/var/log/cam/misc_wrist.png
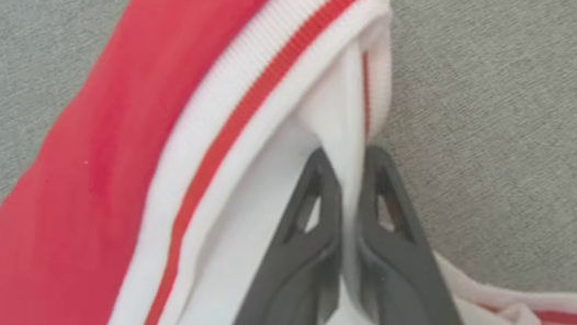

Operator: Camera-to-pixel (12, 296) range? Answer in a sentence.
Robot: Pixel (12, 296) appears at a camera distance of 196 mm.
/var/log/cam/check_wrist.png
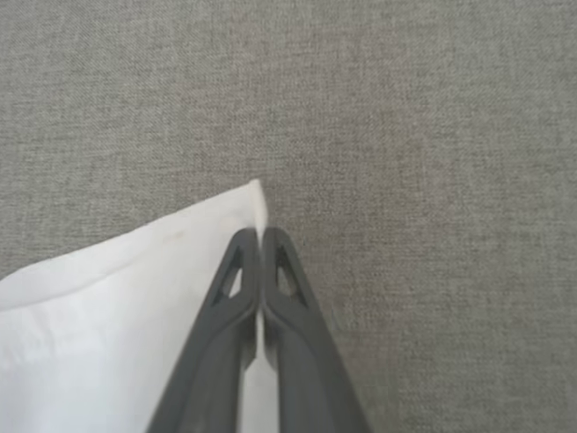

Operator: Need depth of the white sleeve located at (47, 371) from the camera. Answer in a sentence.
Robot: Relative to the camera, the white sleeve located at (47, 371) sits at a depth of 118 mm.
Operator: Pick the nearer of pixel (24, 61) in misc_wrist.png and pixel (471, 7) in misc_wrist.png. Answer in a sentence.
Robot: Measured from the camera, the closer of pixel (24, 61) in misc_wrist.png and pixel (471, 7) in misc_wrist.png is pixel (471, 7) in misc_wrist.png.
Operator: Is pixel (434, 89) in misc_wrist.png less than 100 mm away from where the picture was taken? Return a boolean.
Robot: False
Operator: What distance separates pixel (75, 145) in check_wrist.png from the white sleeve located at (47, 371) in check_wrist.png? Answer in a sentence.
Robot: A straight line from pixel (75, 145) in check_wrist.png to the white sleeve located at (47, 371) in check_wrist.png would be 67 mm long.
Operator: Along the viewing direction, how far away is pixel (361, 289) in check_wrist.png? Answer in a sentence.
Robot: From the look of it, pixel (361, 289) in check_wrist.png is 115 mm from the camera.
